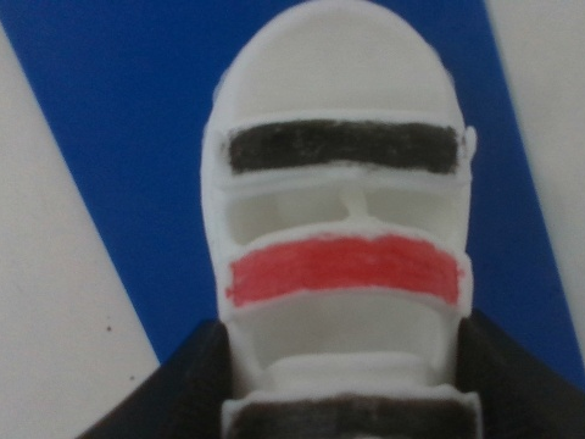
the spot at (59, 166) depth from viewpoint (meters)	0.12
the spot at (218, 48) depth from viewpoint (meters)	0.12
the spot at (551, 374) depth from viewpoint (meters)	0.09
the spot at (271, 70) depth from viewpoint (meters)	0.11
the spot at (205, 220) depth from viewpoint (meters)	0.12
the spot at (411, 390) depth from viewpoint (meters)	0.09
